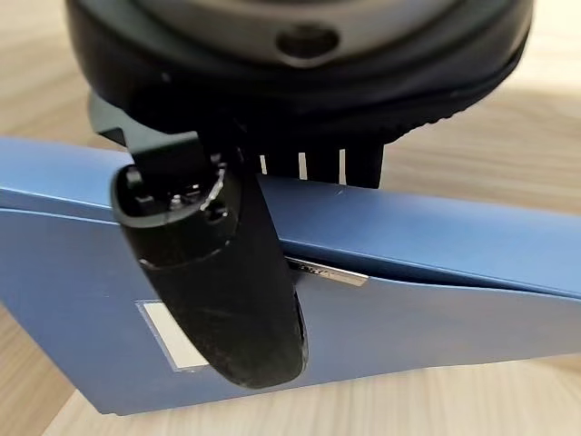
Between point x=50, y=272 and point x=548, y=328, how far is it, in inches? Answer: Looks like 7.2 inches.
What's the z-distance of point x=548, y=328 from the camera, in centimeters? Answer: Somewhere near 9.3 centimeters.
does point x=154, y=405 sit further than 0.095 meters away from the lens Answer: Yes.
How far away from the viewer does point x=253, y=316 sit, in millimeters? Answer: Somewhere near 67 millimeters.
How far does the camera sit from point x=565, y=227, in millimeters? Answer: 92 millimeters, roughly.
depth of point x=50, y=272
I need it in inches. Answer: Point x=50, y=272 sits about 4.3 inches away.
